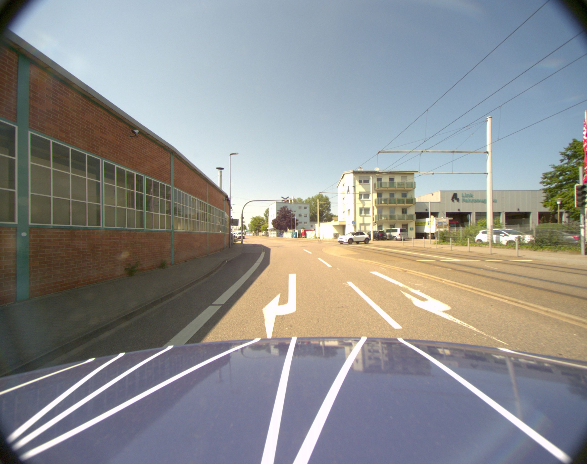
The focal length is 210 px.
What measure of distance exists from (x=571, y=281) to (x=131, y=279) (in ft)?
44.6

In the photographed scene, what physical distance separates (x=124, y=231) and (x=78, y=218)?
1.59 m

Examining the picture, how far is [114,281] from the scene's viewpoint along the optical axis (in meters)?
6.31

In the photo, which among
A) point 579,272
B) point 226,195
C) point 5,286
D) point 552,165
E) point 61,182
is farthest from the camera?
point 552,165

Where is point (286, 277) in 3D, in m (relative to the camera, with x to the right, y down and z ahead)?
(-0.30, 1.63, 7.74)

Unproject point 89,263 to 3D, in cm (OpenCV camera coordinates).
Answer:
(-552, 77, 554)

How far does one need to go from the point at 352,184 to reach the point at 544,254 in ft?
86.6

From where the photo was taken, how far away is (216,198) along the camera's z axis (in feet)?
53.7

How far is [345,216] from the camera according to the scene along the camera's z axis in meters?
41.1

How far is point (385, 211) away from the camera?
118 ft

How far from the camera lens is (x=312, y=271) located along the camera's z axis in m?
8.93

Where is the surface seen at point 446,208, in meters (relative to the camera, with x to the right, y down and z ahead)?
(26.89, -4.50, 36.45)

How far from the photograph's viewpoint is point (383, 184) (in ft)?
118

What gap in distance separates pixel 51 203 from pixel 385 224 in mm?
37766

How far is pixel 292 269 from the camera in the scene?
9426mm

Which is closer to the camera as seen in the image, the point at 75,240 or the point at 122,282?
the point at 75,240

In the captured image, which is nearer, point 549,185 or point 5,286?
point 5,286

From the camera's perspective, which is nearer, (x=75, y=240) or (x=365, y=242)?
(x=75, y=240)

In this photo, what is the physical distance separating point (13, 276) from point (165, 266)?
181 inches

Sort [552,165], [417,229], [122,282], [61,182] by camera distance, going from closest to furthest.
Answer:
[61,182] < [122,282] < [552,165] < [417,229]

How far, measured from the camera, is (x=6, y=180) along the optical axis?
4.08 meters

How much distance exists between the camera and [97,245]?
18.9ft

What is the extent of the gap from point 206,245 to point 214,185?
14.9 ft
